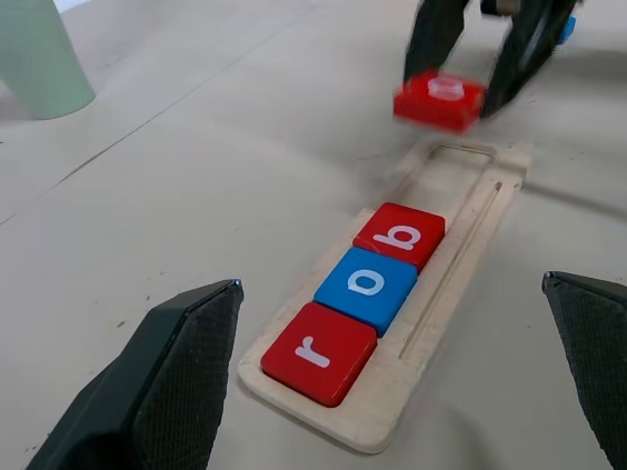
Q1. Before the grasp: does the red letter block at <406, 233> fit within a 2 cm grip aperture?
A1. no

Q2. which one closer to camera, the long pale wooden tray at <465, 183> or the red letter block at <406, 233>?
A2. the red letter block

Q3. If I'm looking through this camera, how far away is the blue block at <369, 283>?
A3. 16.6 cm

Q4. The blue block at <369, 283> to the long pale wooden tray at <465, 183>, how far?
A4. 8.3 cm

